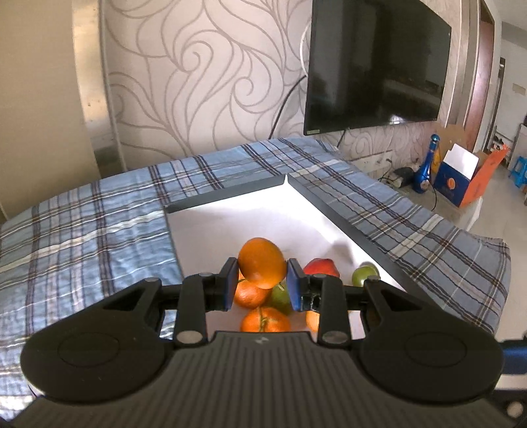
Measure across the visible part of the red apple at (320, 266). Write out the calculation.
Real size ~ 2.8 cm
Opposite edges: (306, 265), (336, 268)
Apparent size = sqrt((336 - 306)**2 + (268 - 265)**2) = 30 px
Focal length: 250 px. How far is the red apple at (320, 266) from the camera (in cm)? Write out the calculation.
Distance = focal length * real size / apparent size = 250 * 2.8 / 30 = 23.3 cm
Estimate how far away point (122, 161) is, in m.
0.45
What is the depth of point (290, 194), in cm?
33.3
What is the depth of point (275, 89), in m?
0.59
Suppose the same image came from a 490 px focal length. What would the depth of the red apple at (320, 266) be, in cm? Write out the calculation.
Distance = focal length * real size / apparent size = 490 * 2.8 / 30 = 45.7 cm
